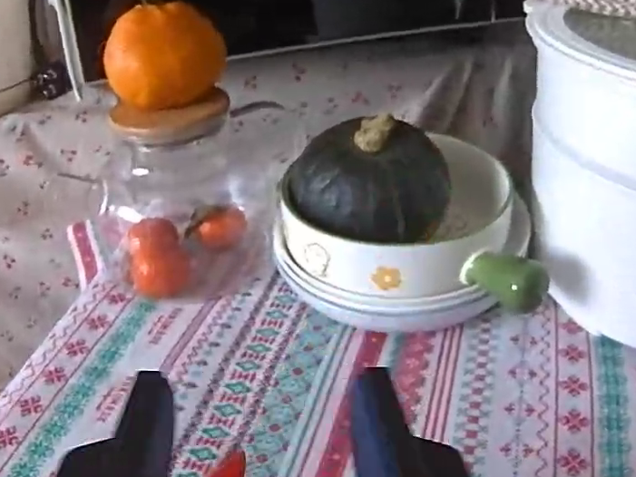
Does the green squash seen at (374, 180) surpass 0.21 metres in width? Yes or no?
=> no
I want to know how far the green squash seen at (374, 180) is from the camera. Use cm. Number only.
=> 39.5
